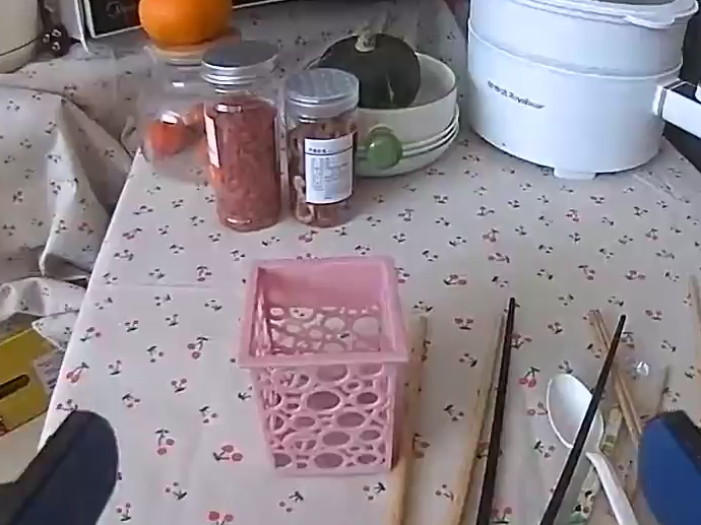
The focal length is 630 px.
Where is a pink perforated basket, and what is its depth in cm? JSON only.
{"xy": [326, 407], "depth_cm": 29.8}
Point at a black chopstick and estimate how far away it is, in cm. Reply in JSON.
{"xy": [557, 499], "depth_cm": 30.8}
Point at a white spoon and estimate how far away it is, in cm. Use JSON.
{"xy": [563, 398], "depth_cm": 37.5}
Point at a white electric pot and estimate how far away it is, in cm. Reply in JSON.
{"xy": [574, 59], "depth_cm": 50.8}
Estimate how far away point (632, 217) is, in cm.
54.2
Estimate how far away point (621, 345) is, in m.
0.417
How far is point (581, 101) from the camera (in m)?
0.532
